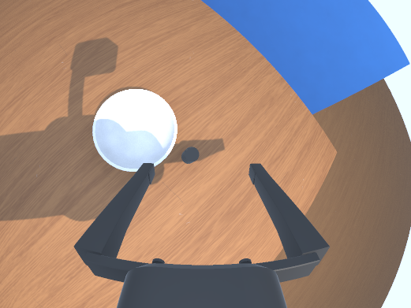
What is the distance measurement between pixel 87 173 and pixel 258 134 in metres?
0.223

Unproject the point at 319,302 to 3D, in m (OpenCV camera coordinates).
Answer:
(1.023, 1.364, 1.111)

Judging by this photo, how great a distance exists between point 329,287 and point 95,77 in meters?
2.106

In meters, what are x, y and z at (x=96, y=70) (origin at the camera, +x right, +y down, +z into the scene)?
(-0.143, -0.107, 0.200)

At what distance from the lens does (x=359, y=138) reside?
1601 millimetres

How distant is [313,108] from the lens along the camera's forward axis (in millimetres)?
589

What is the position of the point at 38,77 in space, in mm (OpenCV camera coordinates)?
(-231, -100, 171)

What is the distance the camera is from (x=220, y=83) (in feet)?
0.822

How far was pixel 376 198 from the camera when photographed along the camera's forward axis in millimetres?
1584

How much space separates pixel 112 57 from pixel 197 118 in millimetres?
145

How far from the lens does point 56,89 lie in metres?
0.179

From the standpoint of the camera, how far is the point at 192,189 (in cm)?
21.3

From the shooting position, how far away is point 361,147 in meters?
1.582

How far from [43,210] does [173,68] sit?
0.812 ft

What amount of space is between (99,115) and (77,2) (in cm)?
25.6

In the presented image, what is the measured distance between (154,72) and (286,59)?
50.4 centimetres

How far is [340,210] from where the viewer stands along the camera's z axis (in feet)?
4.309

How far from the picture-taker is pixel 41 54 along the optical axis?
6.87 inches
